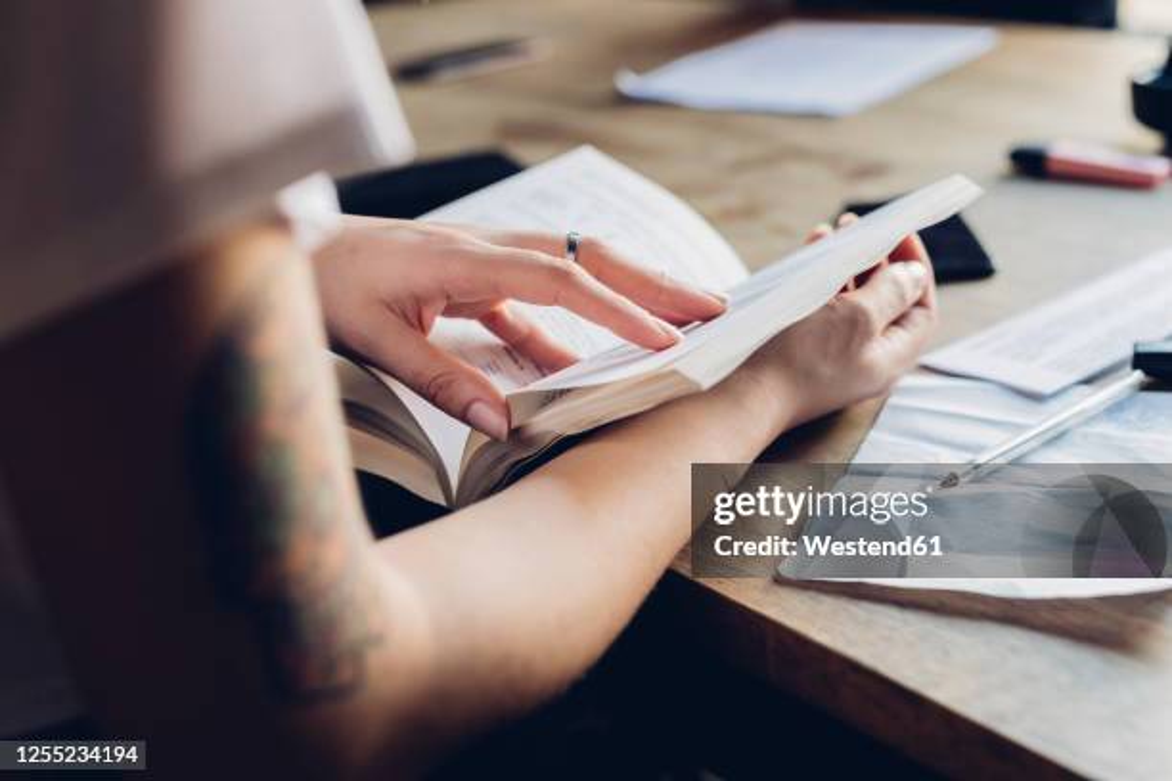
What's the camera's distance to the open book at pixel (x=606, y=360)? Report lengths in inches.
31.0 inches

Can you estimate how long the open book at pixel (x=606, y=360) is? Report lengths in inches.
10.7 inches

